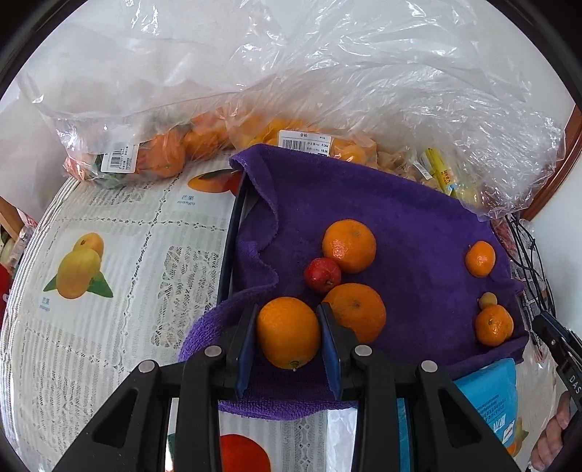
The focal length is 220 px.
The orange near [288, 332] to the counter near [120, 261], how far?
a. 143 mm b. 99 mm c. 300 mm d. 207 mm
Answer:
a. 143 mm
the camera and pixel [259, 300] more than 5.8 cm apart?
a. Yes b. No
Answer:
a. Yes
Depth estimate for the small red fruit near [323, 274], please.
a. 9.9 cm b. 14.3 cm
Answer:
b. 14.3 cm
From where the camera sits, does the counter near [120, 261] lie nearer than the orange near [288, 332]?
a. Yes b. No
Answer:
b. No
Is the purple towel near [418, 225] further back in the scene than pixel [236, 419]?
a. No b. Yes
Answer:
b. Yes
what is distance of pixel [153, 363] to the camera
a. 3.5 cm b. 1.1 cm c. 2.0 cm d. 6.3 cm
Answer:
d. 6.3 cm
